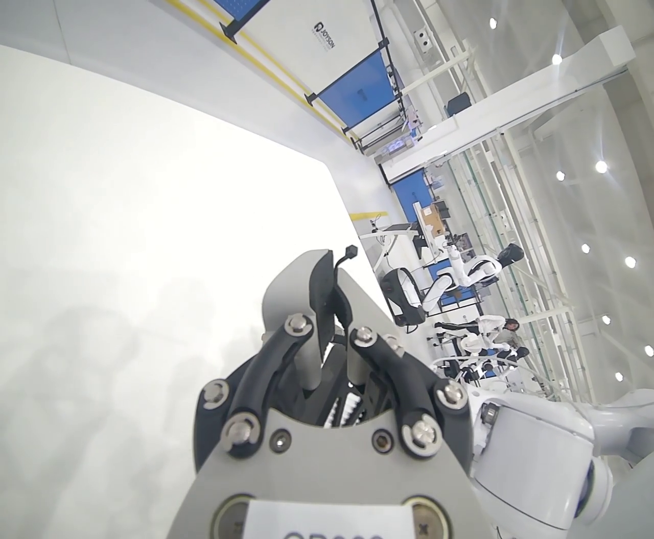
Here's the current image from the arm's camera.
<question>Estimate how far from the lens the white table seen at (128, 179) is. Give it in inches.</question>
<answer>The white table seen at (128, 179) sits about 9.5 in away.</answer>
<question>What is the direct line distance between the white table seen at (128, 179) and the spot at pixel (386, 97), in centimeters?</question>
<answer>Straight line: 428.5 cm.</answer>
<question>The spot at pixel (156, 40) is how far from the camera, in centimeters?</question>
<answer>About 125.3 cm.</answer>
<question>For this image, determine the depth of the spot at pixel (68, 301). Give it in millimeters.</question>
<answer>Roughly 171 mm.</answer>
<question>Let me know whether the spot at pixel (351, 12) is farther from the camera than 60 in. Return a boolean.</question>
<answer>true</answer>
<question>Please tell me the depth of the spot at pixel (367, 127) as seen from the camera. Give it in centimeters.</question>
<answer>Estimated at 435.0 cm.</answer>
